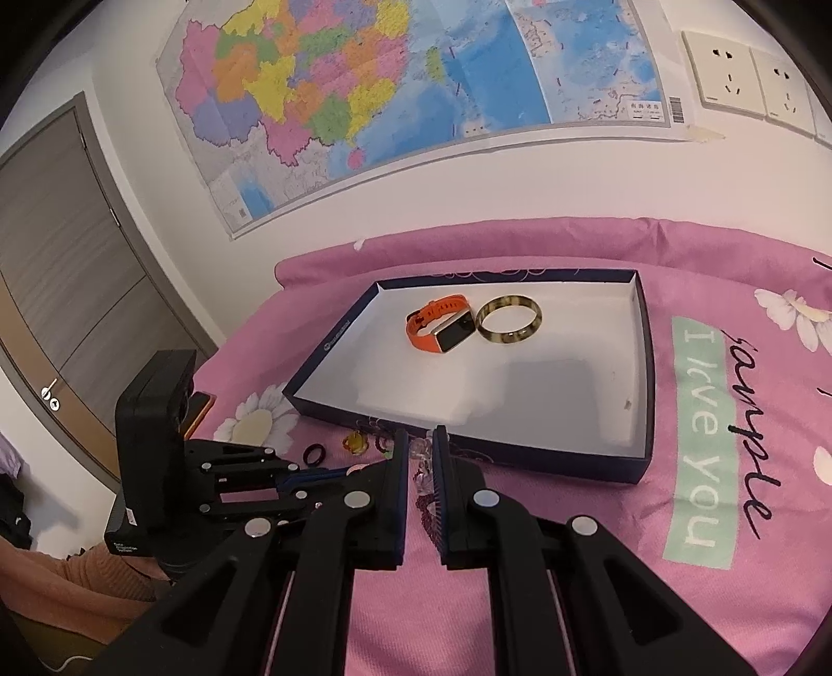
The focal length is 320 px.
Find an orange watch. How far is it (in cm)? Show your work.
Position in the image: (457, 327)
Opposite edges: (412, 343), (470, 307)
Size in the image = √((470 - 412)² + (343 - 307)²) = 68 px
Actual size ≈ 6.1 cm
Distance from the camera = focal length × actual size / size in the image = 320 × 6.1 / 68 = 28.7 cm
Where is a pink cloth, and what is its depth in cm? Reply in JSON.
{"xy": [420, 618], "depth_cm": 13.3}
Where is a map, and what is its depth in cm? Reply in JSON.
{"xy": [290, 99], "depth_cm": 33.8}
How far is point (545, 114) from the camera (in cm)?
24.1
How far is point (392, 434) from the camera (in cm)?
22.4
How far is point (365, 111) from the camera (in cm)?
32.3
